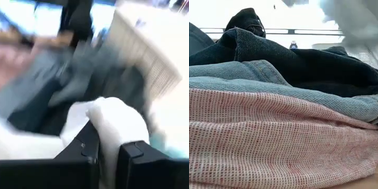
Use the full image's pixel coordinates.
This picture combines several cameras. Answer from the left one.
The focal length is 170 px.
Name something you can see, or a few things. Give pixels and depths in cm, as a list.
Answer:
- white garment (112, 122): 8.4 cm

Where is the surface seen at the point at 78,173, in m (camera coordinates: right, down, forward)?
(-0.004, 0.017, 0.036)

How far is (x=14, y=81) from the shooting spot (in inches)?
17.98

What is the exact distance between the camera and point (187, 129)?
0.514 m

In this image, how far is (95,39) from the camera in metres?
0.586

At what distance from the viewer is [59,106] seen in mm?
330

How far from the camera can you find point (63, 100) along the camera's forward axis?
335 mm

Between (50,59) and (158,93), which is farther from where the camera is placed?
(50,59)

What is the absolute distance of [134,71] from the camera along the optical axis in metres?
0.378

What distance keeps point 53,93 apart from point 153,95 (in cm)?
21.9

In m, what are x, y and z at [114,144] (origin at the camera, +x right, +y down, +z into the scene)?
(0.009, 0.022, 0.075)

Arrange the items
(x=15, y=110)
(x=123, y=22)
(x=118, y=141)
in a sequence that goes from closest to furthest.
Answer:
(x=118, y=141), (x=15, y=110), (x=123, y=22)

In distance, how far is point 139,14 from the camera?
56.2 centimetres

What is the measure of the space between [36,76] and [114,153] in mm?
440

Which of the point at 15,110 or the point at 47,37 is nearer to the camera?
the point at 15,110

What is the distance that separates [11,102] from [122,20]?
36.7 cm

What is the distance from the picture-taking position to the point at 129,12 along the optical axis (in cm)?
54.4

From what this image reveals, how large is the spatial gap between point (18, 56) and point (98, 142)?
19.84 inches
